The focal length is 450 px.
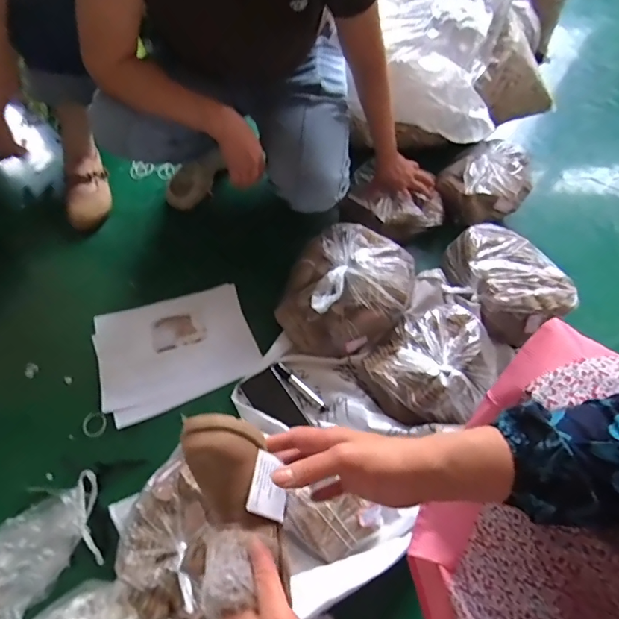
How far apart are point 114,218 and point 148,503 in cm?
75.1

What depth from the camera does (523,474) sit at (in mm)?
365

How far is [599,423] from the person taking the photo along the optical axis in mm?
361

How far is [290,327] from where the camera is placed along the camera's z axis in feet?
3.017

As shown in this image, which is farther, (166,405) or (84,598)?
(166,405)

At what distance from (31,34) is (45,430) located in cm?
70.8

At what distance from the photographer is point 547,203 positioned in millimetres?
1158

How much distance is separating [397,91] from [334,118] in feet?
0.662

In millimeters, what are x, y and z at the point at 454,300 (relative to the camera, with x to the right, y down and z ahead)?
(299, -19, 935)

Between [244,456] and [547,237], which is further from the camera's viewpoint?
[547,237]

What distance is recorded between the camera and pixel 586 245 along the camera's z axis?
1.184 meters

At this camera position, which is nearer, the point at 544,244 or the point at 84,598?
the point at 84,598

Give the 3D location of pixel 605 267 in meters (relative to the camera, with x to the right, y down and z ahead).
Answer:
(0.772, -0.110, 1.181)

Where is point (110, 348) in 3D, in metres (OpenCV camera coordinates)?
(-0.410, 0.081, 0.928)

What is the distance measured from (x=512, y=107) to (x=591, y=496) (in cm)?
108.5

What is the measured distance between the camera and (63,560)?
2.409 feet

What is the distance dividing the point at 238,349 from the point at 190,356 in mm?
99

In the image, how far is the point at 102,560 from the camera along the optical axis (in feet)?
2.468

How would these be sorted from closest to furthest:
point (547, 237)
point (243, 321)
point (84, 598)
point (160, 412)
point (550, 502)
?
point (550, 502) → point (84, 598) → point (160, 412) → point (243, 321) → point (547, 237)

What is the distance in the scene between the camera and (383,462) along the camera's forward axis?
37.6 cm

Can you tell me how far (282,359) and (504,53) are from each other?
0.893m

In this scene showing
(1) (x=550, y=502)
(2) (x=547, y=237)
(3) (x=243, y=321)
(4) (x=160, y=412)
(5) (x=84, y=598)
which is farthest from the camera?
(2) (x=547, y=237)

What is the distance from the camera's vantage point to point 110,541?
0.763 meters
